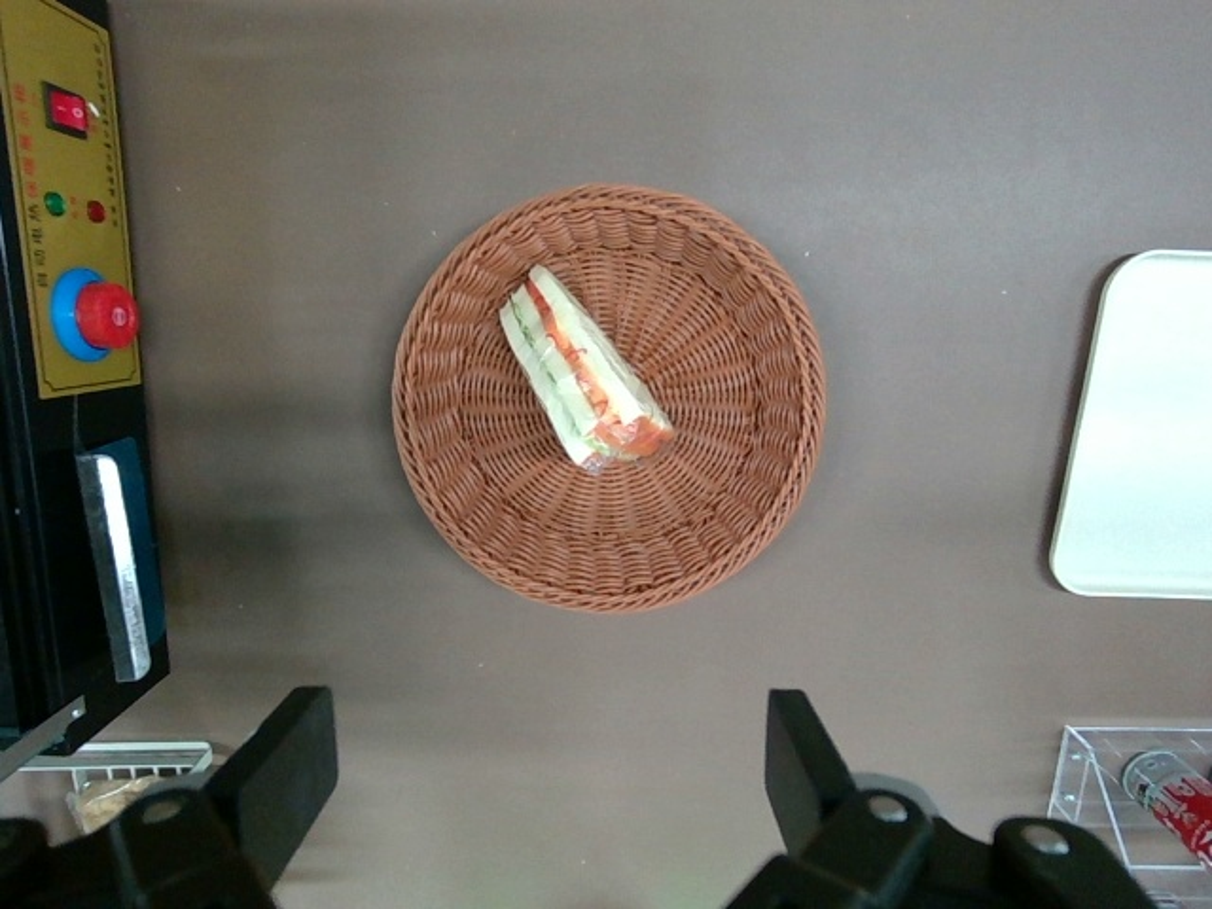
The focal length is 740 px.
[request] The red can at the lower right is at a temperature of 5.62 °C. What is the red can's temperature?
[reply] The red can is at 5.62 °C.
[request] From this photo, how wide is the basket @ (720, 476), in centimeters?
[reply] 29.2 cm.
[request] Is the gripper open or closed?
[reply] The gripper is open.
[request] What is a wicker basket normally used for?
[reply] It is normally used for holding or serving things such as food.
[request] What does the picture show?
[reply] A wrapped sandwich lies in a round brown wicker basket on a grey surface, with a black and gold machine on the left, a white tray on the right, a red can in a clear container, and black gripper fingers at the bottom.
